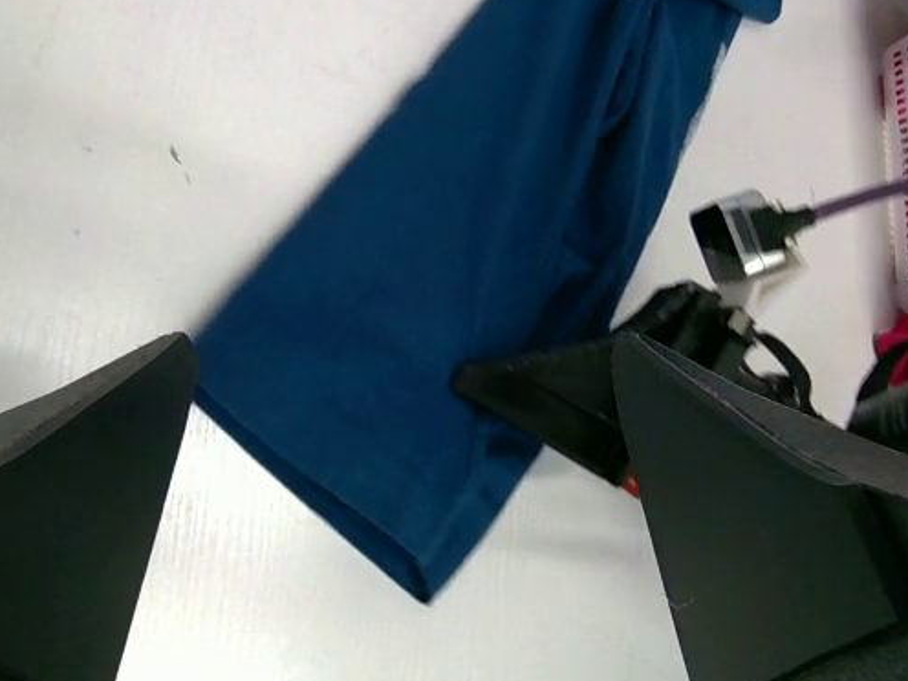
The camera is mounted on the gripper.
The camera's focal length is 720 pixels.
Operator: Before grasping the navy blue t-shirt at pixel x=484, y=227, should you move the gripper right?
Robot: yep
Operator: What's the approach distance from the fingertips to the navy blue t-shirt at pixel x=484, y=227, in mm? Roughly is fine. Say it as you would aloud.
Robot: one hundred seventy-five millimetres
